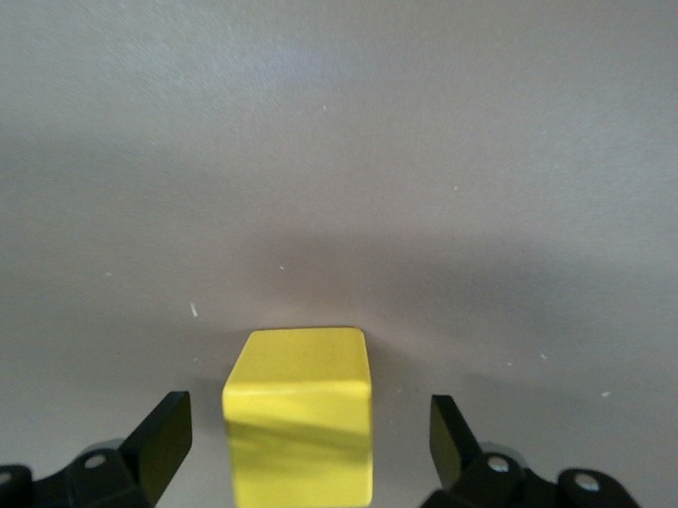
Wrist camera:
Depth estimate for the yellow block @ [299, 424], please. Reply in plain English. 13.0 centimeters.
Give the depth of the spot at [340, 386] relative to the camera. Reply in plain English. Maybe 13.0 centimeters.
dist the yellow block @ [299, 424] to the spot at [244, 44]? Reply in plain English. My estimate is 13.6 centimeters.
